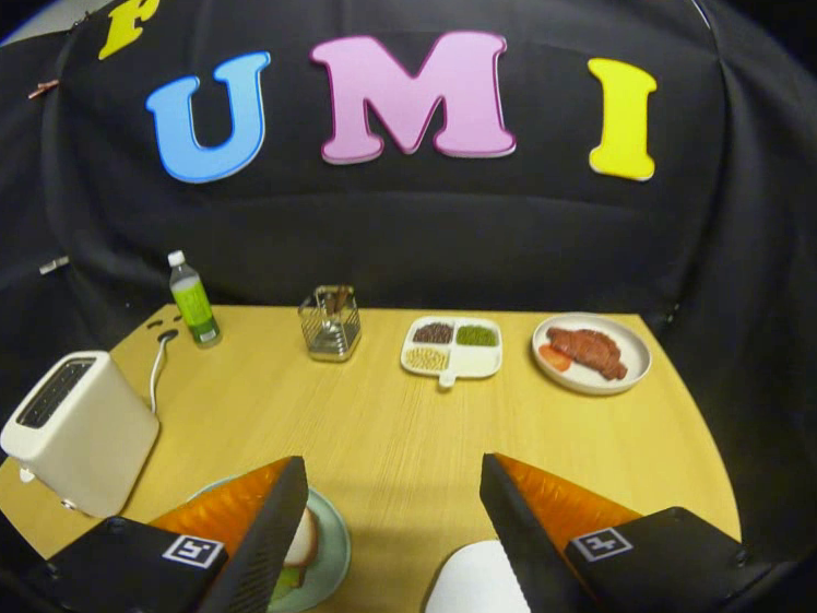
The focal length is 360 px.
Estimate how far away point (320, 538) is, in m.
0.292
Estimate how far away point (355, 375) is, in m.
0.551
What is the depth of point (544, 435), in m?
0.405
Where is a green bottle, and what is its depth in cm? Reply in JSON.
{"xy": [185, 282], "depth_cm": 57.9}
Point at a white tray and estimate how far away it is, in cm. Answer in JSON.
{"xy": [476, 361], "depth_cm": 53.5}
